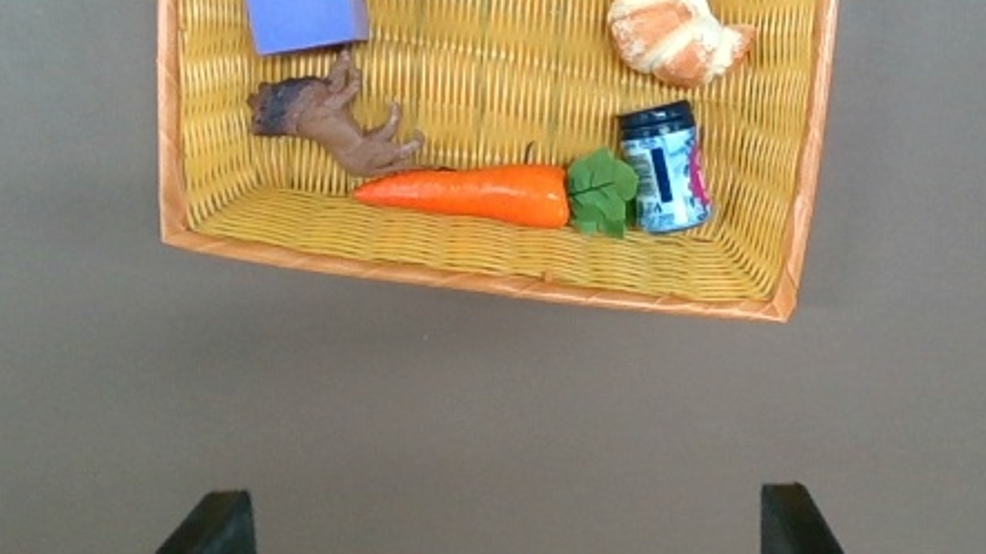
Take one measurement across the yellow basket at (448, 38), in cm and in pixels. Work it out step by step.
True span ≈ 38.6 cm
Edge pixels: (158, 5), (826, 83)
Apparent span = √((826 − 158)² + (83 − 5)²) = 673 px
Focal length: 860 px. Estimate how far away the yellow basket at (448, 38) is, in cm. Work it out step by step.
Distance = focal length × true span / apparent span = 860 × 38.6 / 673 = 49.3 cm
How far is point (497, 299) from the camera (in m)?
0.584
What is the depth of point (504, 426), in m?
0.595
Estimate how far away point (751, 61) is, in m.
0.561
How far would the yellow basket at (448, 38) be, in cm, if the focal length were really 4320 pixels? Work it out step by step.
Distance = focal length × true span / apparent span = 4320 × 38.6 / 673 = 247.8 cm
